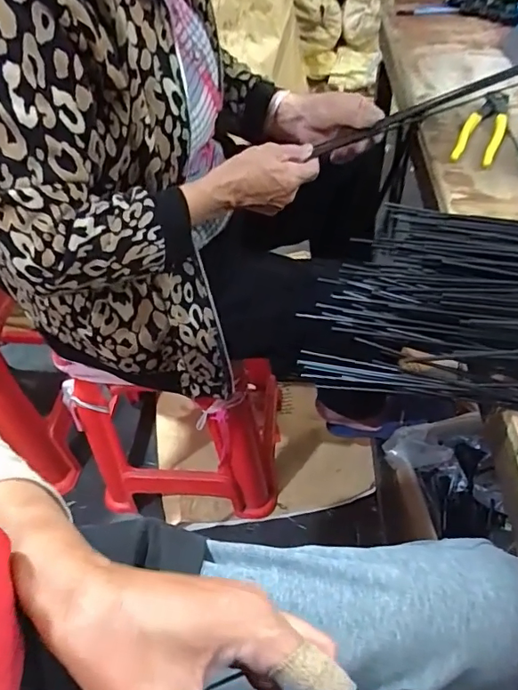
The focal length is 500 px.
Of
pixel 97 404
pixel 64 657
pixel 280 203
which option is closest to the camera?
pixel 64 657

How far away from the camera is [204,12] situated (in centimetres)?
71.9

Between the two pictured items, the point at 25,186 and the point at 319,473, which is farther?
the point at 319,473

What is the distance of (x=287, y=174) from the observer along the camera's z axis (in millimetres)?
628

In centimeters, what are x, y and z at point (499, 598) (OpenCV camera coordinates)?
(16.4, 17.4, 31.1)

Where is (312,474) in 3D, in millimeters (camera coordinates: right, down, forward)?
(133, 324, 1176)

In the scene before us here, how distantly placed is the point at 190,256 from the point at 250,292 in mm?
98

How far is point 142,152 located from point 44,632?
0.513 metres

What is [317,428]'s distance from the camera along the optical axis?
1194mm

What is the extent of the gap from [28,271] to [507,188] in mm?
509

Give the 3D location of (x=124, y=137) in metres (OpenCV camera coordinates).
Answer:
(-0.142, -0.212, 0.583)

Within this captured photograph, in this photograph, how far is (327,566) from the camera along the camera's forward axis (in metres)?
0.353

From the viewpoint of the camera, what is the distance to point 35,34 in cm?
48.4

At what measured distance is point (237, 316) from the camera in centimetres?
70.9

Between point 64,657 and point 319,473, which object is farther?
point 319,473

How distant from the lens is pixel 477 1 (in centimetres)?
89.9

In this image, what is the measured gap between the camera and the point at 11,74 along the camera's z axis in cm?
47.6

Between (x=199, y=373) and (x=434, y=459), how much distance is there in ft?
1.589

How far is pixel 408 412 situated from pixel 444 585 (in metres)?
0.690

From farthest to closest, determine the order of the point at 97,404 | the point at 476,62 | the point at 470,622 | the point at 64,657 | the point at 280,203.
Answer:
the point at 97,404, the point at 476,62, the point at 280,203, the point at 470,622, the point at 64,657

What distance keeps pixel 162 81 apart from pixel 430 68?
0.434m

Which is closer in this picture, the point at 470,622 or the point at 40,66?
the point at 470,622

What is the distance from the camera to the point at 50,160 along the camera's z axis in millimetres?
510
